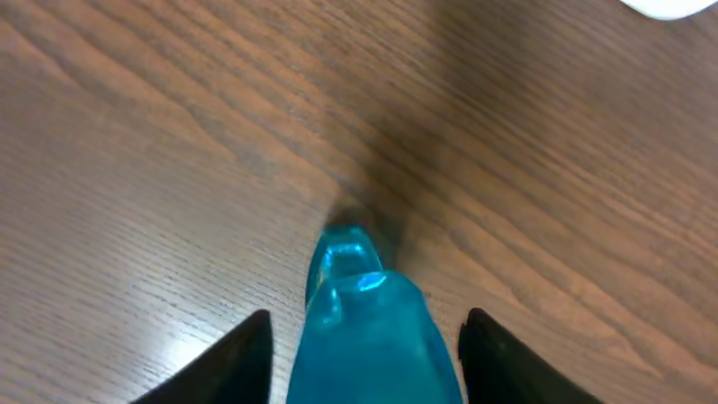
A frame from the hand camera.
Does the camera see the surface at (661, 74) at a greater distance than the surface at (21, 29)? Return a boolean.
true
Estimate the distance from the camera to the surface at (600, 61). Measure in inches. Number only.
8.3
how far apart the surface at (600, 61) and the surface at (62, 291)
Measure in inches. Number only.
12.5
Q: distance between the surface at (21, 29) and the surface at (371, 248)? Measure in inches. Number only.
7.9
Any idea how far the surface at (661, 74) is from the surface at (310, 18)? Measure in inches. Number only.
8.2
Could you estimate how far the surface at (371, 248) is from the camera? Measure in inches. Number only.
7.6
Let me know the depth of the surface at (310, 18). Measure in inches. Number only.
7.5
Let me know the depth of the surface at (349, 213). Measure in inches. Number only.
7.8
